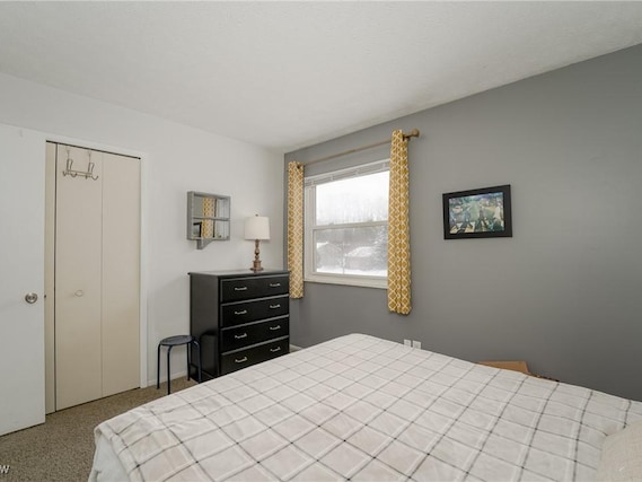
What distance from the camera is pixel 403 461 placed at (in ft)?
3.03

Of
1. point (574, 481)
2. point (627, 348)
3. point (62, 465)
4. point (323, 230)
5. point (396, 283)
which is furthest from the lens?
point (323, 230)

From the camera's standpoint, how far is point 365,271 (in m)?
3.43

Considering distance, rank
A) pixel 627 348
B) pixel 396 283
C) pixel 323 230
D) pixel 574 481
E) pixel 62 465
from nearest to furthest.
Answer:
pixel 574 481 → pixel 62 465 → pixel 627 348 → pixel 396 283 → pixel 323 230

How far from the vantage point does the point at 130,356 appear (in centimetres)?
271

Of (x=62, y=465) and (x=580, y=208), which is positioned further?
(x=580, y=208)

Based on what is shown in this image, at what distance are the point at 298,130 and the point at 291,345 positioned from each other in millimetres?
2705

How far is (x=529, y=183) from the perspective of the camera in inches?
94.6

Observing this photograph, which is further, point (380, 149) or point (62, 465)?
point (380, 149)

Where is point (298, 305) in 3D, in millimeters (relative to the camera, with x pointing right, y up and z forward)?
(-306, -842, 3945)

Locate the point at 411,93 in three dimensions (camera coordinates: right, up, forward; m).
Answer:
(0.76, 1.26, 2.61)

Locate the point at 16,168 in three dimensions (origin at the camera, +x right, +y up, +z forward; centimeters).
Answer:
(-222, 53, 210)

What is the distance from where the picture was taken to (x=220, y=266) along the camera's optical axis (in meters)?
3.45

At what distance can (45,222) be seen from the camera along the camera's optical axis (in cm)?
227

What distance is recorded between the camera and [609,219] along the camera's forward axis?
212 cm

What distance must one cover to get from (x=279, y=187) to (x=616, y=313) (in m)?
3.48

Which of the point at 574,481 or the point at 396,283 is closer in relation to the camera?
the point at 574,481

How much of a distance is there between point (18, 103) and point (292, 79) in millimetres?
2079

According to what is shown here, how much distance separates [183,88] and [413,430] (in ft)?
9.02

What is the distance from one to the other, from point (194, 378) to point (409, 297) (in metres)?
2.29

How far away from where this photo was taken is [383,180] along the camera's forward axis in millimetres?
3319

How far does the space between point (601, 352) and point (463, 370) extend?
1.25 metres

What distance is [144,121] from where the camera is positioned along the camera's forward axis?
2.83 meters
